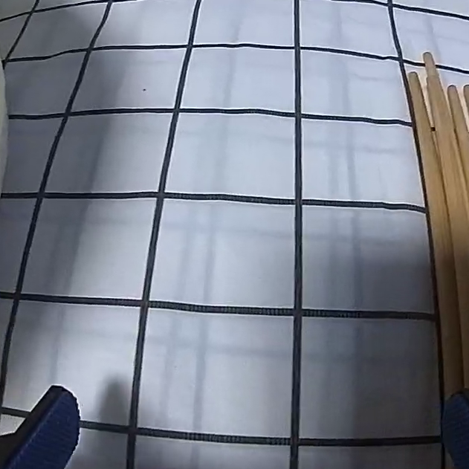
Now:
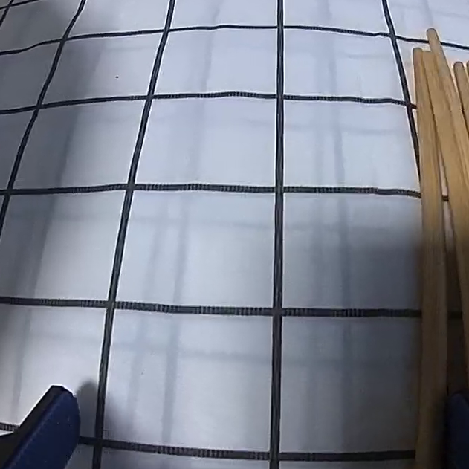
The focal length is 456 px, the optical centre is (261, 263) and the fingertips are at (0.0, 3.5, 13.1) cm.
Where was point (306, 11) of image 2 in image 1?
[321, 33]
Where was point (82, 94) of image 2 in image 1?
[111, 104]
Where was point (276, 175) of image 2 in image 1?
[295, 189]
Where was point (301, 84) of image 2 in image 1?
[317, 103]
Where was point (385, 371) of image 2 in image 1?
[392, 367]
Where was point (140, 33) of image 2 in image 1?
[164, 48]
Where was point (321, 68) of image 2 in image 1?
[335, 89]
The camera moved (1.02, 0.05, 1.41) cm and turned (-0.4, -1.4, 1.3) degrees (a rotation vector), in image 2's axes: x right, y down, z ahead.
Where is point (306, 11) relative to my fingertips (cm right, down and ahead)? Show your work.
Match in image 1: (321, 33)
Lens distortion: significant, but it mostly cancels in the depth
Corrected for the turn = (321, 33) rotated by (0.4, 1.4, -1.3) degrees = (327, 27)
Disparity in x = 327 - 306 = 21 px
Pixels from centre = 327 - 261 = 66 px
Depth = (focal length × move right - pixels from centre × move ahead) / disparity = (456 × 1.02 - 66 × 1.41) / 21 = (465.12 - 93.06) / 21 = 372.06 / 21 = 17.7 cm
Right of the camera ≈ 2.0 cm
Down from the camera ≈ -11.0 cm
From the fingertips = (right, down, depth) - fingertips = (2.0, -11.0, 17.7) - (0.0, 3.5, 13.1) = (2.0, -14.5, 4.6) cm
Between the fingers? no
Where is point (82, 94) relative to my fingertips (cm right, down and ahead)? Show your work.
Match in image 1: (111, 104)
Lens distortion: too large to triangulate
Depth ≈ 15.7 cm
Right of the camera ≈ -6.9 cm
Down from the camera ≈ -6.5 cm
From the fingertips = (right, down, depth) - fingertips = (-6.9, -6.5, 15.7) - (0.0, 3.5, 13.1) = (-6.9, -10.0, 2.6) cm
Between the fingers? no
